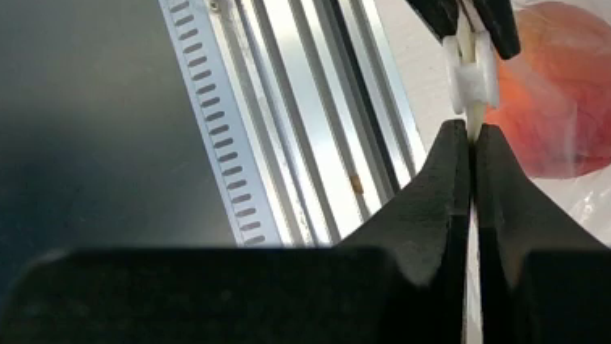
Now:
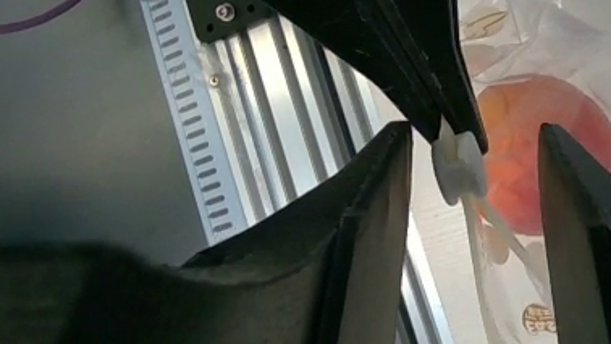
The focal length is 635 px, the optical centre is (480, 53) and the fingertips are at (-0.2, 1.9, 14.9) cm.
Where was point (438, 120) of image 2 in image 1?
[455, 15]
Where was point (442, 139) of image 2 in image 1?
[458, 37]
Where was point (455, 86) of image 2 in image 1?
out of view
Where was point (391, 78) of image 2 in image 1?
out of view
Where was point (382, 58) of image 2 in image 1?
out of view
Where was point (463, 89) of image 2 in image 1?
out of view
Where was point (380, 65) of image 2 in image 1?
out of view
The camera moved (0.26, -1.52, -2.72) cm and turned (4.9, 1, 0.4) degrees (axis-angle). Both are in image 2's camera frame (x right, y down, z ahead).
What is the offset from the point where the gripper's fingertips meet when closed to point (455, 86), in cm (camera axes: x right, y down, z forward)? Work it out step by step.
In image 1: out of view, so can't triangulate
Depth by eye ≈ 14.7 cm
Right of the camera = (x − centre x) × depth / focal length = (455 − 480) × 14.7 / 635 = -0.6 cm
Down from the camera = (y − centre y) × depth / focal length = (86 − 53) × 14.7 / 635 = 0.8 cm
Offset = (right, down, depth) − fingertips = (-0.6, 0.8, 14.7) − (-0.2, 1.9, 14.9) = (-0.4, -1.1, -0.2) cm
Between the fingers? maybe
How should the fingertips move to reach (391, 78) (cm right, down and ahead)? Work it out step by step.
In image 1: out of view, so can't triangulate
Depth by eye ≈ 13.8 cm
Right of the camera = (x − centre x) × depth / focal length = (391 − 480) × 13.8 / 635 = -1.9 cm
Down from the camera = (y − centre y) × depth / focal length = (78 − 53) × 13.8 / 635 = 0.5 cm
Offset = (right, down, depth) − fingertips = (-1.9, 0.5, 13.8) − (-0.2, 1.9, 14.9) = (-1.7, -1.4, -1.1) cm
Between the fingers? maybe
